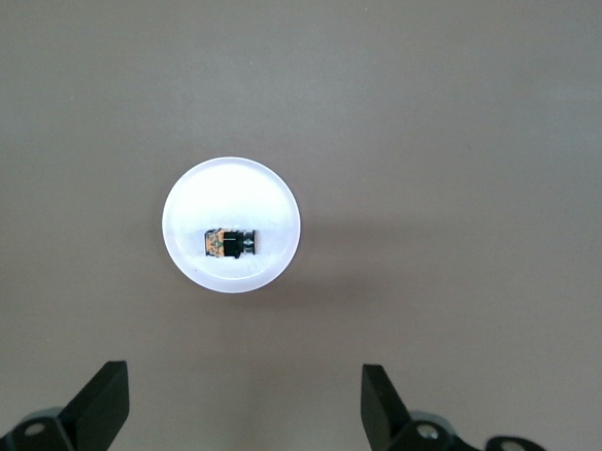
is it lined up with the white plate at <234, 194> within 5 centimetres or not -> no
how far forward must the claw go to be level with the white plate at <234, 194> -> 385 millimetres
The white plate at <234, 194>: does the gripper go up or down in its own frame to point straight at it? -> up
